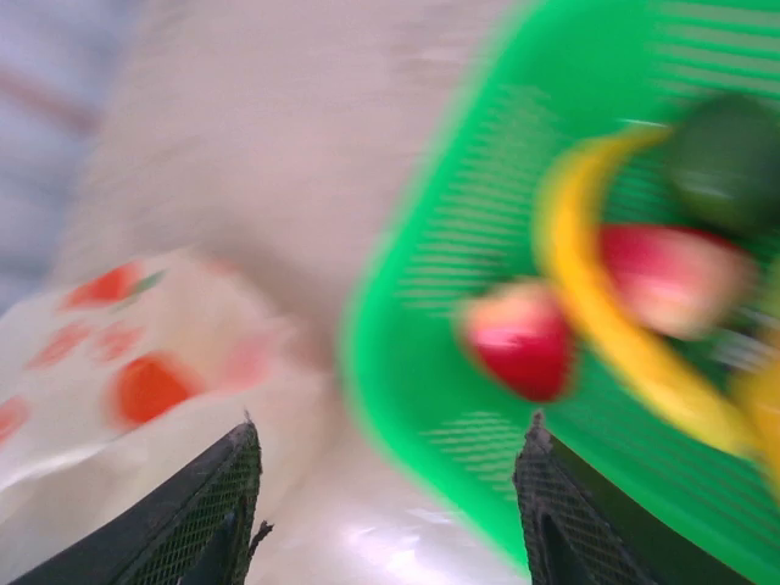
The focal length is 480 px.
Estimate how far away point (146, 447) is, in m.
0.24
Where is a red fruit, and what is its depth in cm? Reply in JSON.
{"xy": [516, 328], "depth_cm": 25.5}
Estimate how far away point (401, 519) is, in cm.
32.2
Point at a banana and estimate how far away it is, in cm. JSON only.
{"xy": [667, 384], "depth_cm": 23.1}
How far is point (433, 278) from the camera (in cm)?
27.0
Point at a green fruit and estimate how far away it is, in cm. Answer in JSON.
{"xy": [724, 146], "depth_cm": 21.7}
